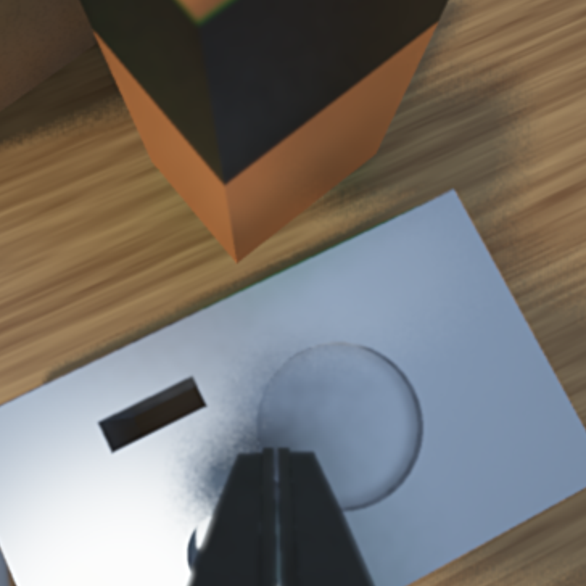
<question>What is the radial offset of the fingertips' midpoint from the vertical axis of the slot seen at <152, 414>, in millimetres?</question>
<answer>27</answer>
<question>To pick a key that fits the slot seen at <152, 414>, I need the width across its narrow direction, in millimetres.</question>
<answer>7</answer>
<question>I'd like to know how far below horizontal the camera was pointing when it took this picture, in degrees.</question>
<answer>78</answer>
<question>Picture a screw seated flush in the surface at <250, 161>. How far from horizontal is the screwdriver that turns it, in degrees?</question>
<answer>0</answer>
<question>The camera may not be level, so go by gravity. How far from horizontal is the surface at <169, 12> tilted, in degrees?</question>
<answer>90</answer>
